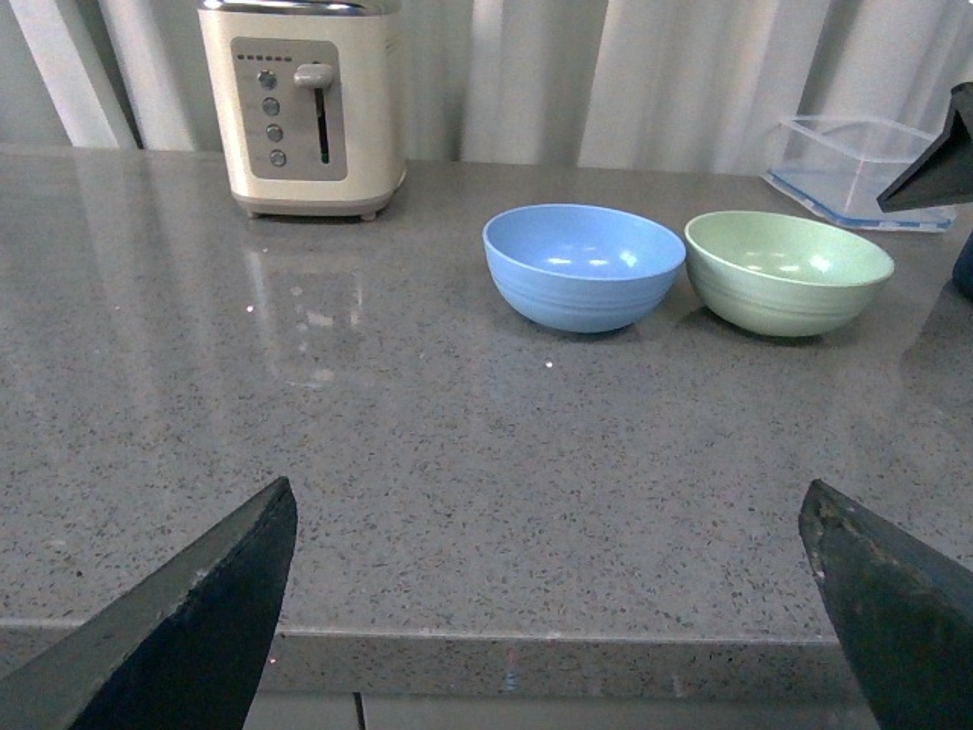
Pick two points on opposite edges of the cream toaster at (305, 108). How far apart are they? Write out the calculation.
True size ~ 15.8 cm
Edge pixels: (218, 112), (401, 105)
Size in pixels = sqrt((401 - 218)**2 + (112 - 105)**2) = 183 px
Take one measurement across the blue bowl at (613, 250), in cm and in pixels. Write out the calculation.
True size ~ 11.6 cm
Edge pixels: (490, 268), (678, 268)
Size in pixels = 678 - 490 = 188 px
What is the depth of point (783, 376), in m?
0.380
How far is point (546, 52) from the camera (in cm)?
72.4
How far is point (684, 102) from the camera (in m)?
0.768
